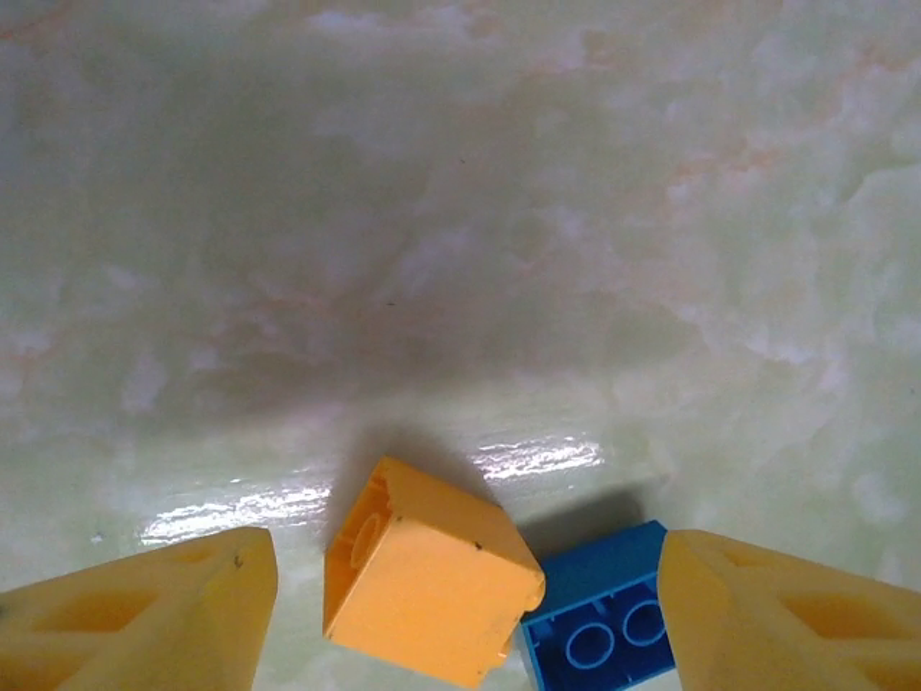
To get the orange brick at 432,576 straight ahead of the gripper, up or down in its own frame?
Down.
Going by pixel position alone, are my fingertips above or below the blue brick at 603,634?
Above.
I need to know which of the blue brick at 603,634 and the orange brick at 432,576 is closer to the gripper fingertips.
The orange brick.
